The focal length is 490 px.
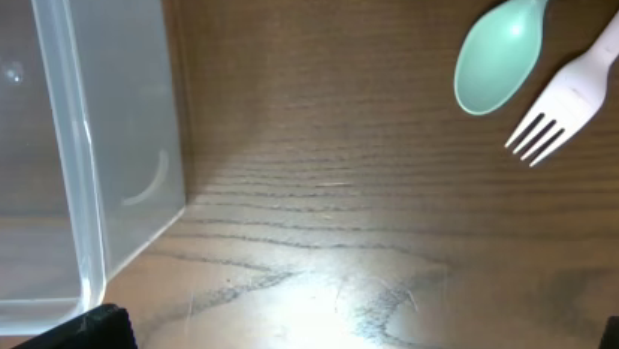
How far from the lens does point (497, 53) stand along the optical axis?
214mm

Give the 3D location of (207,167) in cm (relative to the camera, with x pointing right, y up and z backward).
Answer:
(-5.2, 0.4, -25.9)

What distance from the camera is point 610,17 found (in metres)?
0.207

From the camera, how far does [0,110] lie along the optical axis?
0.272m

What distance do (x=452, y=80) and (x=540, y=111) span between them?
0.144ft

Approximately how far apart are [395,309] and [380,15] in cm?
15.1

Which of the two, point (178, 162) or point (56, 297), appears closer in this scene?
point (178, 162)

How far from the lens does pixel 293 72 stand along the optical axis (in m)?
0.240

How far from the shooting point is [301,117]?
0.244 metres

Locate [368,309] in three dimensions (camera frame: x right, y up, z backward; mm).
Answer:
(33, -73, -260)

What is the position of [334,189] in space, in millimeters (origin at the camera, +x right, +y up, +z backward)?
(13, -8, -249)

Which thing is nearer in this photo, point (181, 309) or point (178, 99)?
point (178, 99)

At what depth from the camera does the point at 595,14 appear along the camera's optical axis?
0.207 metres

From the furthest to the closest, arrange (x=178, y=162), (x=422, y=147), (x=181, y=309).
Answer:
(x=181, y=309)
(x=178, y=162)
(x=422, y=147)

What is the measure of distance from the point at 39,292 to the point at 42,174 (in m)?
0.071

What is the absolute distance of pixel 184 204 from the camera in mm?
267

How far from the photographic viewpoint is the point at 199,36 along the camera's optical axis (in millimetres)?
245

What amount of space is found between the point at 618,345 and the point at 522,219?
0.525ft

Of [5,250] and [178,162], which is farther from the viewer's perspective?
[5,250]

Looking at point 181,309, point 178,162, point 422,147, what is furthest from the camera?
point 181,309

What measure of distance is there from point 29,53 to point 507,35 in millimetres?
237

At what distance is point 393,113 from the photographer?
0.770 ft

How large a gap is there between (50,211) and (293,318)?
0.479 ft
